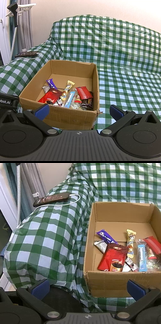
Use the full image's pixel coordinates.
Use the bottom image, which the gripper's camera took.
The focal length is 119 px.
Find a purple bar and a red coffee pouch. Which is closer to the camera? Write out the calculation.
Purple bar: at (106, 238), depth ≈ 43.4 cm
Red coffee pouch: at (113, 258), depth ≈ 37.5 cm
Compare the depths: 37.5 < 43.4
Answer: red coffee pouch
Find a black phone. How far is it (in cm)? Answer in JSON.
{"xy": [51, 199], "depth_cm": 45.4}
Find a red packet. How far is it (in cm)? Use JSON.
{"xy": [154, 244], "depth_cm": 37.0}
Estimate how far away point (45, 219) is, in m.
0.370
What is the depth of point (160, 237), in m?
0.412
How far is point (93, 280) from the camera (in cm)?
27.5
